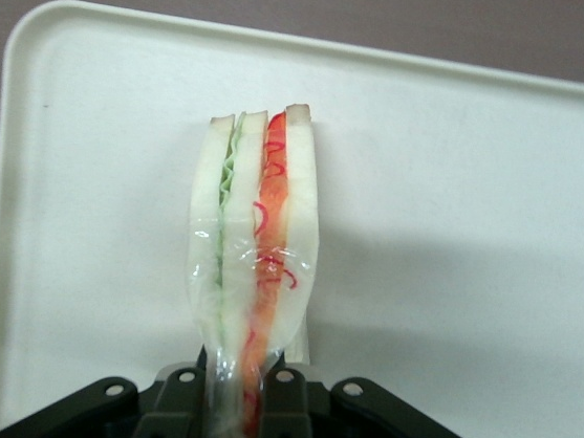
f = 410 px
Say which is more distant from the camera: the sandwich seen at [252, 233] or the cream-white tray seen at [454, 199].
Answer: the cream-white tray
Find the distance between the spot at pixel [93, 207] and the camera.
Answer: 21.7 cm
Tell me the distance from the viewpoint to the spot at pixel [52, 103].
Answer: 20.9 cm
